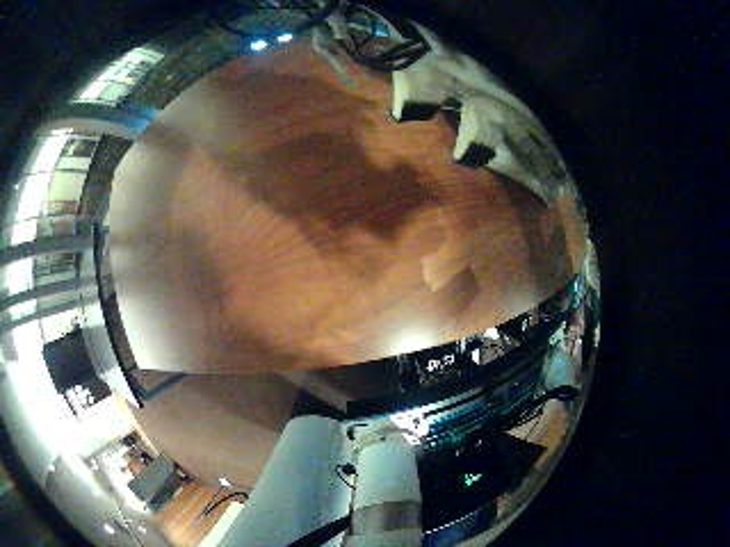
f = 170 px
<question>Could you estimate how far the surface at (375, 270) is from the camera?</question>
<answer>about 13.8 cm</answer>
<question>Tell me how far it is between the surface at (268, 390) and the surface at (311, 431).</question>
<answer>about 43.9 cm</answer>
<question>Find the distance between the surface at (222, 402) and the camera.</question>
<answer>about 132.6 cm</answer>
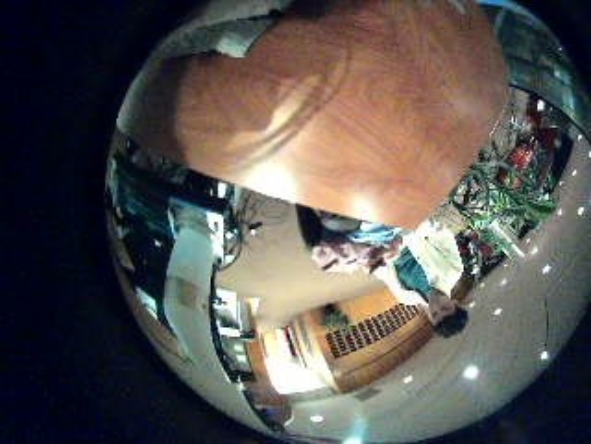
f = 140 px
<question>Could you estimate how far the surface at (458, 115) is from the camera?</question>
<answer>about 19.7 cm</answer>
<question>Tell me how far it is between the surface at (283, 295) and the surface at (292, 302).</question>
<answer>about 64.7 cm</answer>
<question>Find the distance between the surface at (410, 135) and the camera.</question>
<answer>about 18.8 cm</answer>
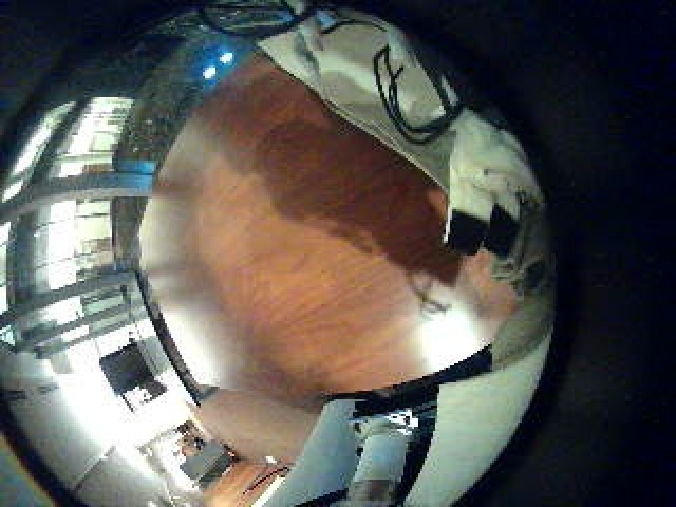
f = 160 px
<question>Could you estimate how far the surface at (355, 191) is from the camera?</question>
<answer>about 12.8 cm</answer>
<question>Tell me how far it is between the surface at (339, 379) and the surface at (305, 362).</question>
<answer>about 5.1 cm</answer>
<question>Find the distance between the surface at (286, 191) and the camera.</question>
<answer>about 16.4 cm</answer>
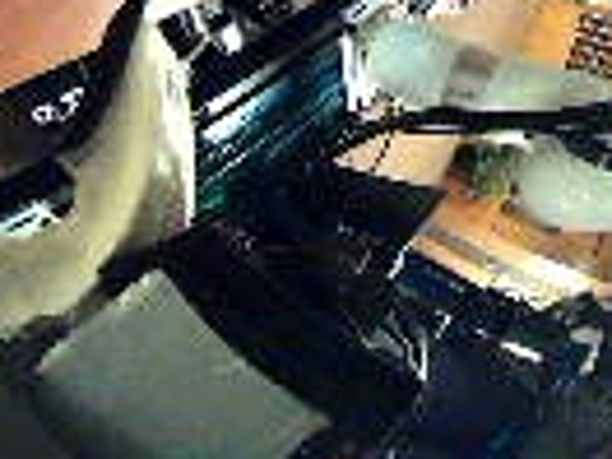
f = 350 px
<question>Could you estimate how far the surface at (475, 85) is from the camera?</question>
<answer>about 33.2 cm</answer>
<question>Tell me how far it is between the surface at (521, 34) and the surface at (521, 224).</question>
<answer>about 261.1 cm</answer>
<question>Find the distance between the surface at (526, 76) and the camera.</question>
<answer>about 31.1 cm</answer>
